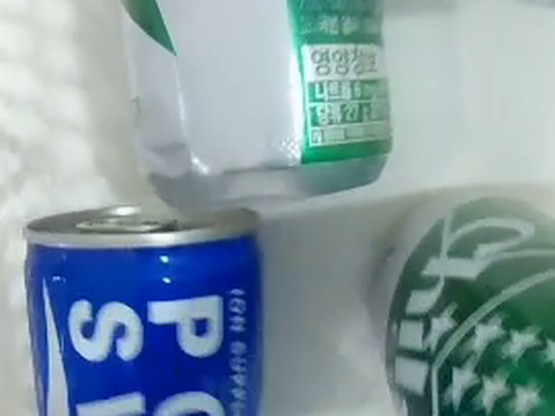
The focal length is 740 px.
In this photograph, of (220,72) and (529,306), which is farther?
(220,72)

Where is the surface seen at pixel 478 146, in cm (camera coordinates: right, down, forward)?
(4.9, -1.6, 17.8)

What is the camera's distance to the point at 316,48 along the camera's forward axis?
0.13 m

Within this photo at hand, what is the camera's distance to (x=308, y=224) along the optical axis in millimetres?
181

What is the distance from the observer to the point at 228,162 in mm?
131

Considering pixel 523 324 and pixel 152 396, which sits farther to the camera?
pixel 152 396

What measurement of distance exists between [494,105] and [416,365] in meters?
0.09

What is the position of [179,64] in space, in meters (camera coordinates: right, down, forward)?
(-0.017, -0.026, 0.129)

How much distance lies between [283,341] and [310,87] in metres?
0.08

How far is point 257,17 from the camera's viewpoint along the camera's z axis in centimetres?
12.5

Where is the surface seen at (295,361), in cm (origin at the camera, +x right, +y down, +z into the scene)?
(0.5, 3.9, 18.6)

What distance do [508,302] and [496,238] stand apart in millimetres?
30

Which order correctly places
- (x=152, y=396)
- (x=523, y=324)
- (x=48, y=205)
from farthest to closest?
(x=48, y=205)
(x=152, y=396)
(x=523, y=324)

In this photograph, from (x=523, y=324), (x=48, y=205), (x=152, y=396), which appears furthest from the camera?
(x=48, y=205)

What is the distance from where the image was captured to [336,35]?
0.13 m

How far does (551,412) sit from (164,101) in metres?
0.09

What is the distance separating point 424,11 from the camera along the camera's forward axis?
6.82 inches

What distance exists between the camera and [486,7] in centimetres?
17.3

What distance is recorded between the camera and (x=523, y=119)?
17.7 centimetres

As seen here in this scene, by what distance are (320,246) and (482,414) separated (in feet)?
0.34

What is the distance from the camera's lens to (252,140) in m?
0.13

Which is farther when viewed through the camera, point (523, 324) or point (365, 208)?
point (365, 208)
